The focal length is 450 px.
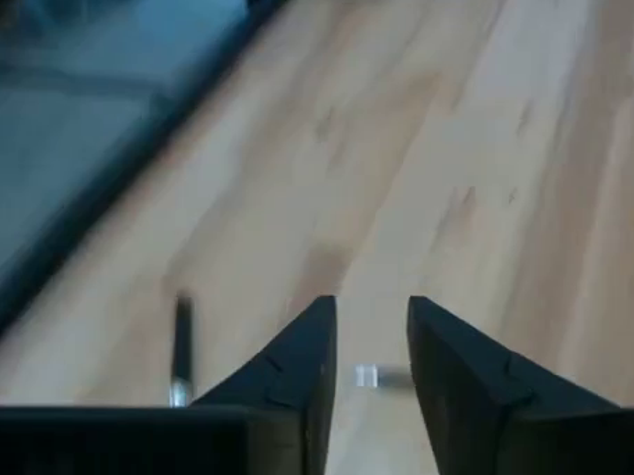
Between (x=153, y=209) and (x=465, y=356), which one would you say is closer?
(x=465, y=356)

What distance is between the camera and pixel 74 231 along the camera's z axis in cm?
39.9

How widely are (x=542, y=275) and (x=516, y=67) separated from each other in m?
0.20

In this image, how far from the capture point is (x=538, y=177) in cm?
29.4

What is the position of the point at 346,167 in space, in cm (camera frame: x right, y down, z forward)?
(2.4, -5.5, 35.2)

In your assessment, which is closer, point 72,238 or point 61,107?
point 72,238

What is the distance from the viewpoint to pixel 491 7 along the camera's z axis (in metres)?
0.42

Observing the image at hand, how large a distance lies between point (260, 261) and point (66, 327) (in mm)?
154

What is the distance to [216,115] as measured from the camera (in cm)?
44.6

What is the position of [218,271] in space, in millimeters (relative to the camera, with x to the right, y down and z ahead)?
(-70, 24, 324)

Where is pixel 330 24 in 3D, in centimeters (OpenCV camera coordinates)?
(1.5, -23.2, 49.0)

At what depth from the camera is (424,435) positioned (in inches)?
8.72

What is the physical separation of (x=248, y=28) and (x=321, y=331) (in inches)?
21.03

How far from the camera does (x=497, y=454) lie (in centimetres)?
6.1

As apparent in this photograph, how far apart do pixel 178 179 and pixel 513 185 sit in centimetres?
27.5

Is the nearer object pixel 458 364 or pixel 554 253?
pixel 458 364

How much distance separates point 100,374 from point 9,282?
142 mm

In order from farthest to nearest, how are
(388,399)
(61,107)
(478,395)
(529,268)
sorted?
(61,107), (529,268), (388,399), (478,395)

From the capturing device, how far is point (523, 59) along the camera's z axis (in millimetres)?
369

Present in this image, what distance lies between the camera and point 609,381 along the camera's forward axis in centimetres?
21.2

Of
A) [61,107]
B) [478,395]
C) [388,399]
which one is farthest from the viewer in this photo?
[61,107]

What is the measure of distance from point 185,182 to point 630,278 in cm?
33.4

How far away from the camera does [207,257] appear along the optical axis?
1.103ft
